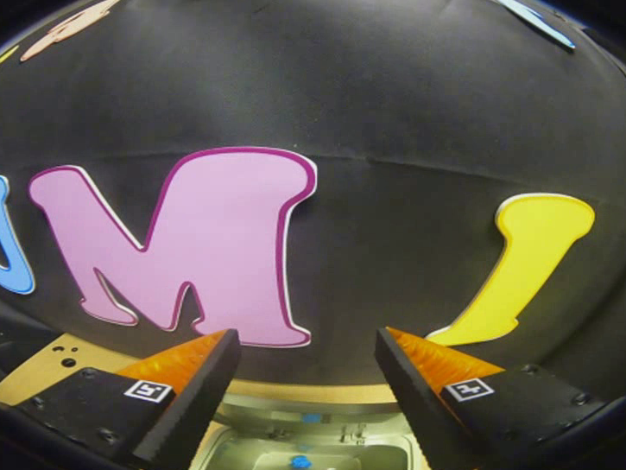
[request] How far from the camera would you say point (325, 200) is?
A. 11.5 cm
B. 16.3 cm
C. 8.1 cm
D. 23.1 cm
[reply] D
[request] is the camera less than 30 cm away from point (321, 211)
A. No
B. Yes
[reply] B
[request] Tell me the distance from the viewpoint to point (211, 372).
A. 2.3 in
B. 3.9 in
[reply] B
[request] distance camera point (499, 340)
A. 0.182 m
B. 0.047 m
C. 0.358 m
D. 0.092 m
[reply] C
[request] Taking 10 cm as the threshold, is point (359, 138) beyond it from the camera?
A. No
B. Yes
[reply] B
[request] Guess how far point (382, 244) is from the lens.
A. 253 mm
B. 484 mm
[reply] A
